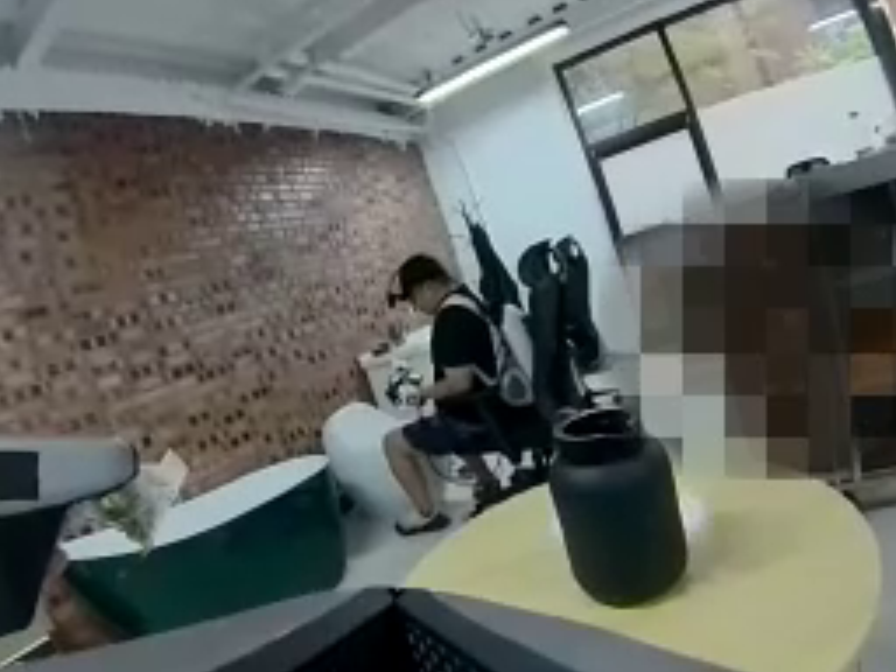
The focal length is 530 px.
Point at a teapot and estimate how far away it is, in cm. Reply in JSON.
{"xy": [617, 509], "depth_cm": 50.4}
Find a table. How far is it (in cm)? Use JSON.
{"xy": [775, 568], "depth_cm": 47.8}
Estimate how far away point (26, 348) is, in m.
1.89
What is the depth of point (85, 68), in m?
2.36
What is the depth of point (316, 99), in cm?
373.3
